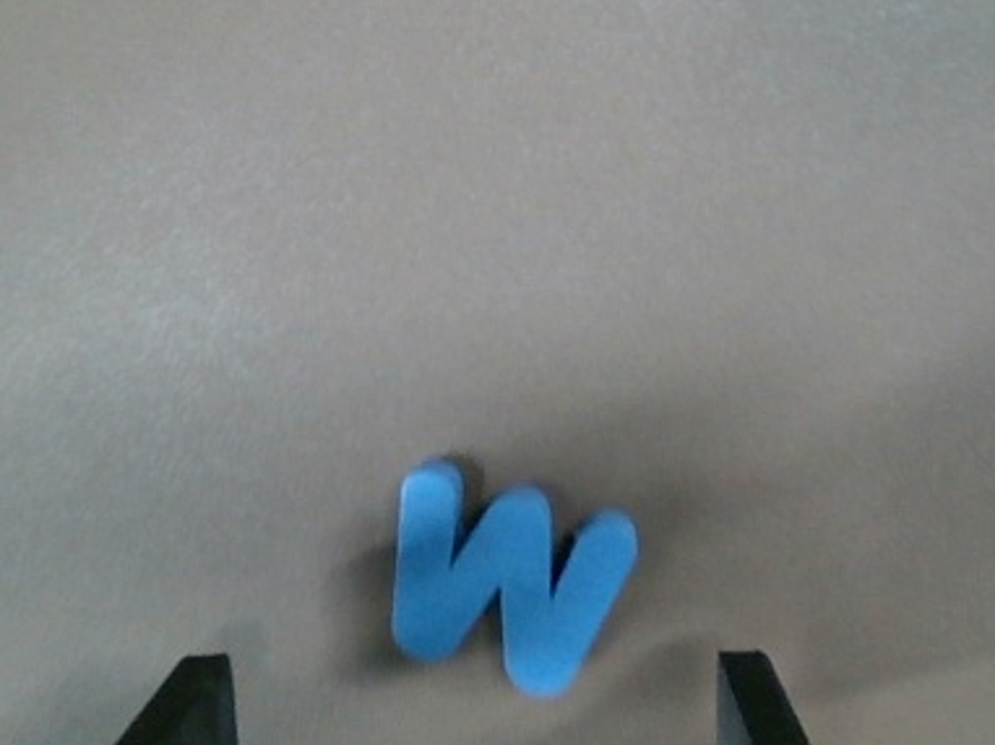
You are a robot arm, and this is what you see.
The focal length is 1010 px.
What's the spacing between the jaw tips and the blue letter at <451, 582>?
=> 0.017 metres.
